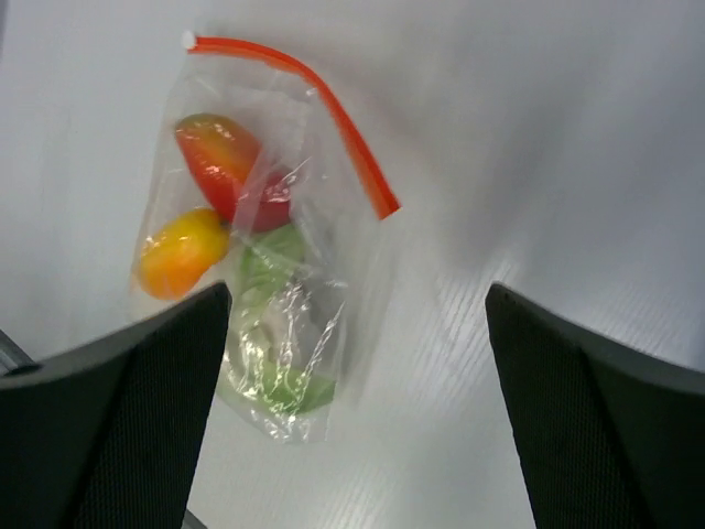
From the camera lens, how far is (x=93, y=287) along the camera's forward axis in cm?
44.6

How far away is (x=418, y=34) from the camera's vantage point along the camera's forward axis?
27.7 centimetres

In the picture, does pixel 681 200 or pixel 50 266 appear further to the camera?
pixel 50 266

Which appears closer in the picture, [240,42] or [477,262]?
[477,262]

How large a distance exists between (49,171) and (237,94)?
0.271m

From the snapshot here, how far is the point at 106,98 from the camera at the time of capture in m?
0.415

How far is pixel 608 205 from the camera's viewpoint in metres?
0.239

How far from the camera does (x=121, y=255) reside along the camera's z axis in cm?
42.3

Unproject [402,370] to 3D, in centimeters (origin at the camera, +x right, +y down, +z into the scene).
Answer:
(3.2, 7.3, 30.4)

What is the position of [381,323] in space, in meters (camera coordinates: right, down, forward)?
(0.017, 0.040, 0.307)

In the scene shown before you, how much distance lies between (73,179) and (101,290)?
0.122 meters

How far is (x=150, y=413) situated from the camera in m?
0.097

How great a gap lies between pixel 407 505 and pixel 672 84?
31.2cm

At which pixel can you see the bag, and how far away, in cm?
[274, 254], 30.1 cm

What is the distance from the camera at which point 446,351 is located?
0.946 feet

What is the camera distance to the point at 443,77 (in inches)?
10.72

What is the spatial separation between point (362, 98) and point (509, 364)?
22.5 centimetres
